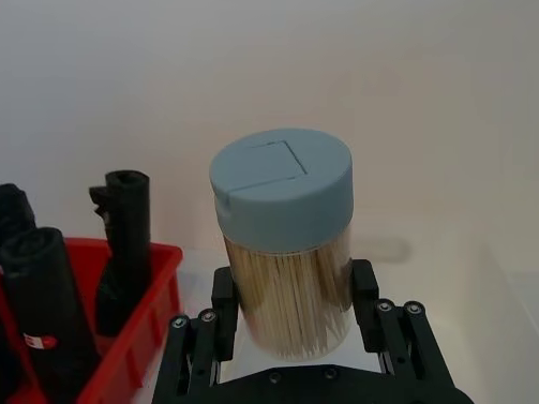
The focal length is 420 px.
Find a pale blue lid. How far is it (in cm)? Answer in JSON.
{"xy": [282, 182], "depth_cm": 12.4}
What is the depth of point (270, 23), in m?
0.44
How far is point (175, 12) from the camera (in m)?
0.45
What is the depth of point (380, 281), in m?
0.44
